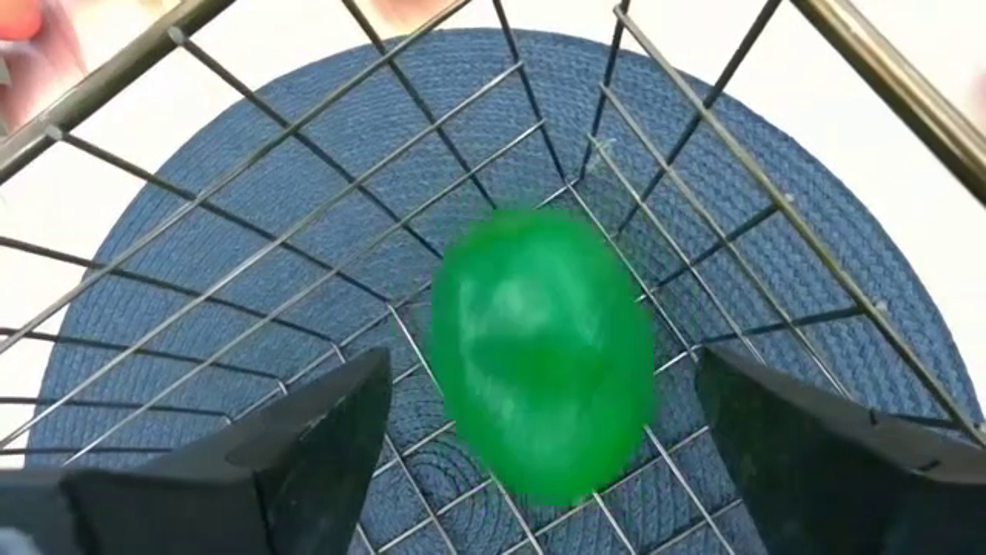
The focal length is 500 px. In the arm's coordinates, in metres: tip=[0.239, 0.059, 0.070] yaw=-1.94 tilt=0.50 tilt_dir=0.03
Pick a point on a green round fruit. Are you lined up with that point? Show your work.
Green round fruit: pixel (539, 355)
Going straight down, the gripper lands at: (547, 362)
Gap right in the image ≈ -0.002 m
Gap up in the image ≈ 0.002 m
Image right, in the arm's axes = (cos(yaw), sin(yaw)) = (cos(-1.94), sin(-1.94)) = (-0.361, -0.933)
Image up, in the arm's axes = (-sin(yaw), cos(yaw)) = (0.933, -0.361)
Move = gap right × image right + gap up × image up = -0.002 × (-0.361, -0.933) + 0.002 × (0.933, -0.361) = (0.003, 0.001) m
New position = tip + move = (0.239, 0.059) + (0.003, 0.001) = (0.242, 0.060) m
Distance to move = √(0.003² + 0.001²) = 0.003 m
Lined up (within 0.02 m)? 0.003 < 0.02, so yes
